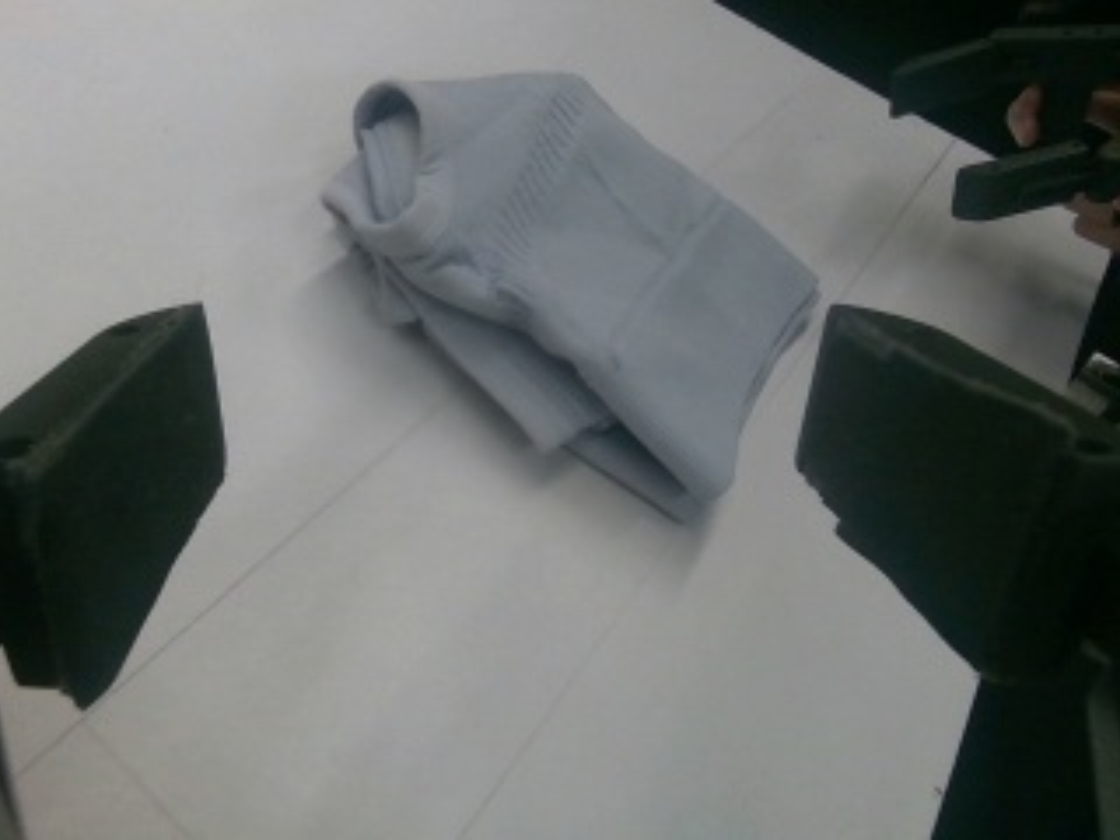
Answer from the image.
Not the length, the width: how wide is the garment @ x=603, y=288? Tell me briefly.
Maybe 18.1 centimeters.
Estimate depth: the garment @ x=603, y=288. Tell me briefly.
Depth: 27.3 centimeters.
